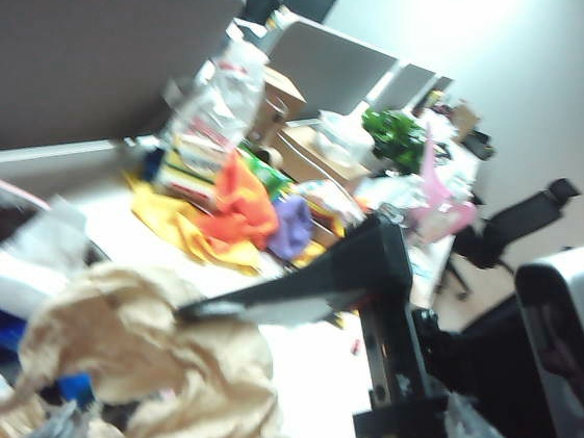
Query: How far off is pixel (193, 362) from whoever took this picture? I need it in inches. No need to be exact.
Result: I'd say 7 inches.
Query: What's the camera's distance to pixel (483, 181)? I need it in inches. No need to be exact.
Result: About 159 inches.
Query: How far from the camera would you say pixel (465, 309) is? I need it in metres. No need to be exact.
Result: 3.28 metres.
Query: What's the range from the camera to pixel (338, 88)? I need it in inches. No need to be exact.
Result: Around 64 inches.
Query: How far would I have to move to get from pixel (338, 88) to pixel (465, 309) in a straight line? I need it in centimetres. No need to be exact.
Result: Around 224 centimetres.
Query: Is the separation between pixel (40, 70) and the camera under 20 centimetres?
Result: No.
